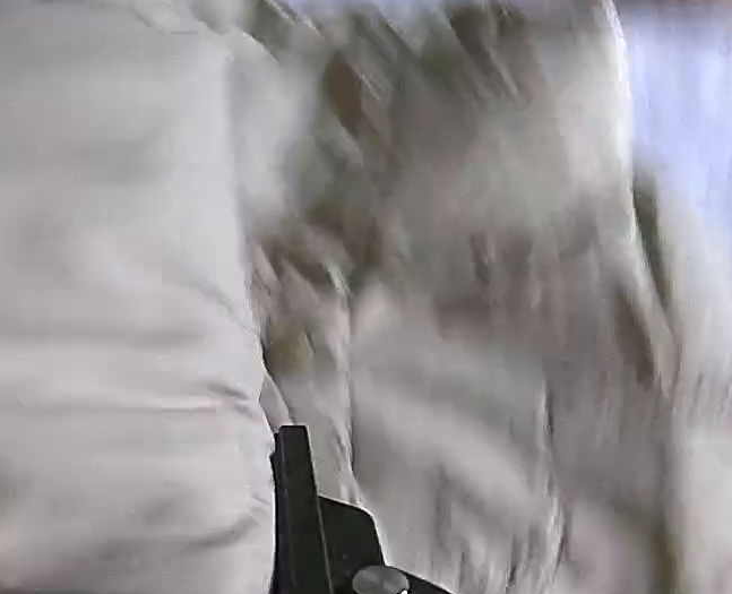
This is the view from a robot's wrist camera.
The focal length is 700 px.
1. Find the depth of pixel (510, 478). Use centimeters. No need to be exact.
21 cm.
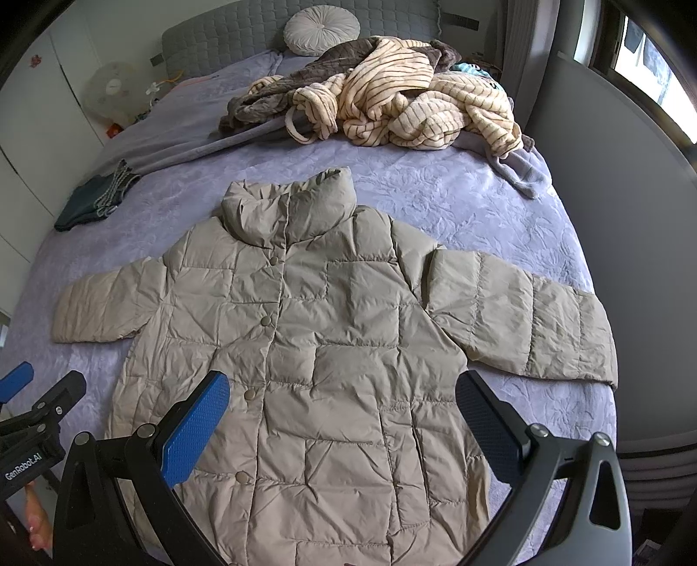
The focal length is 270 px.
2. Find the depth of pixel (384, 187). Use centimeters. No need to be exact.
46 cm.
